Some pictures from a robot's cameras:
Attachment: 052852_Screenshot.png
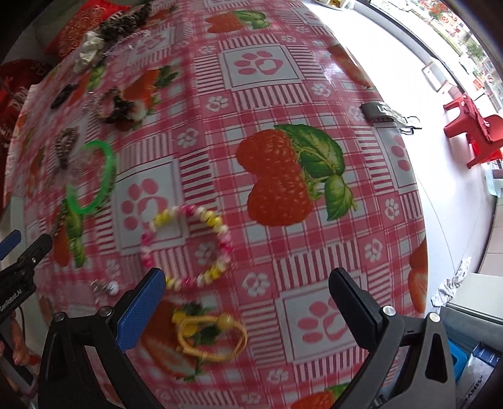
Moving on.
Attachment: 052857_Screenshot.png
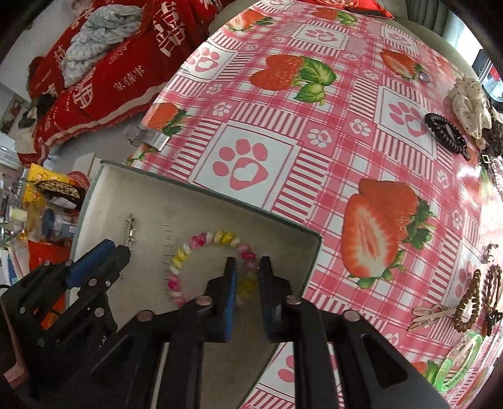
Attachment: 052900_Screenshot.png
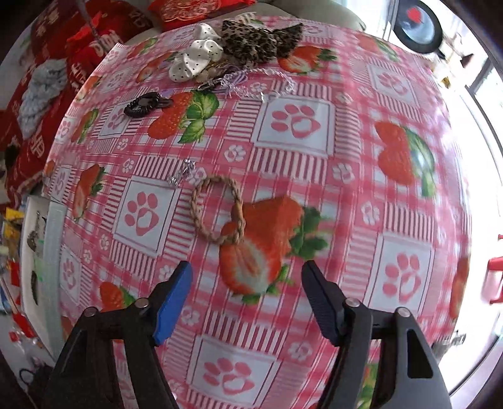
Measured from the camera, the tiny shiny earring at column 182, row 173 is 7 inches away.
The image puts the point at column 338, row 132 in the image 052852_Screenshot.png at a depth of 6 inches.
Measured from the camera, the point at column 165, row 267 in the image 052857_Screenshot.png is 6 inches away.
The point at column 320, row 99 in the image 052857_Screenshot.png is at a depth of 6 inches.
